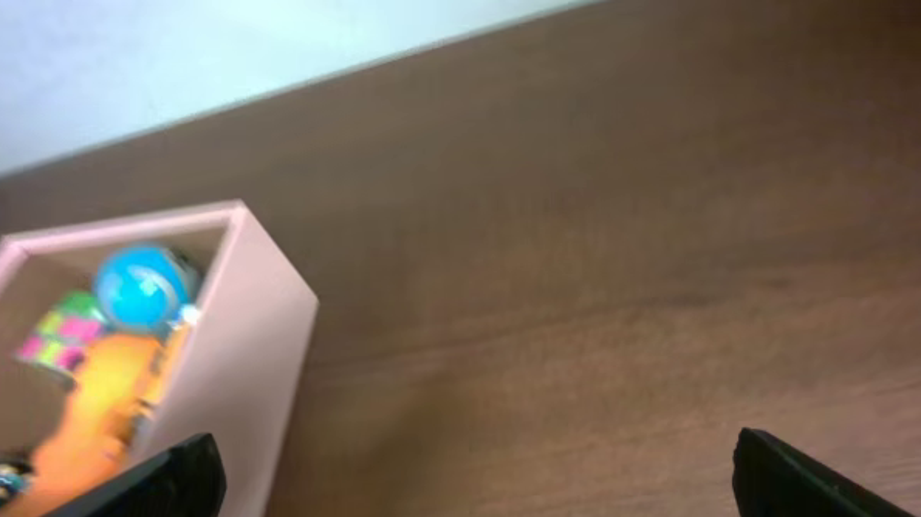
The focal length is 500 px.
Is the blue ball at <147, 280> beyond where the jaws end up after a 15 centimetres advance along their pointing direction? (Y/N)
Y
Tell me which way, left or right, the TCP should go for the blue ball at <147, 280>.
left
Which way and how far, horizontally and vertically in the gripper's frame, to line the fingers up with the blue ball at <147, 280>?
left: 19.2 centimetres / down: 5.6 centimetres
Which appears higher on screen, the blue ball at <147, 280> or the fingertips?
the blue ball at <147, 280>
